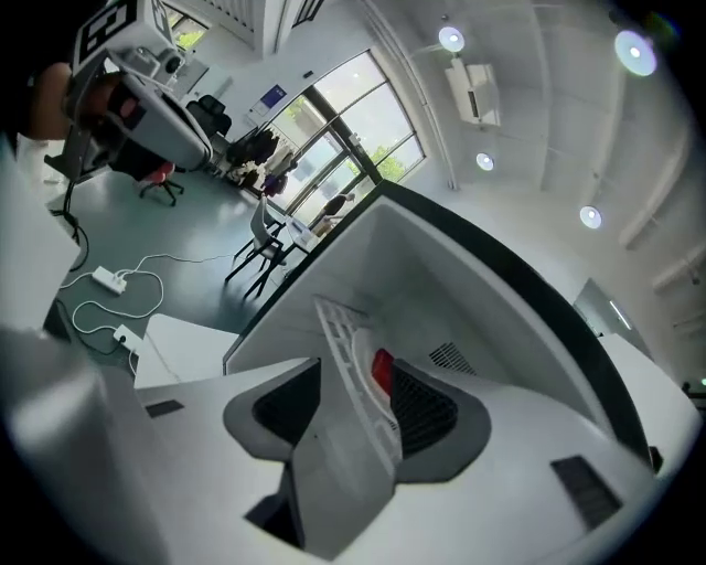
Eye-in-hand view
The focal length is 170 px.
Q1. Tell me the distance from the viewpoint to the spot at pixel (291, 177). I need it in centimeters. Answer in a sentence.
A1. The spot at pixel (291, 177) appears at a camera distance of 345.9 cm.

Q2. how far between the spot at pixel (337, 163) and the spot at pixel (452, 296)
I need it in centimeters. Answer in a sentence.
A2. From the spot at pixel (337, 163) to the spot at pixel (452, 296) it is 446.2 cm.

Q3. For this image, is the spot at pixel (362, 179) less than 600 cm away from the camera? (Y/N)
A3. Y.

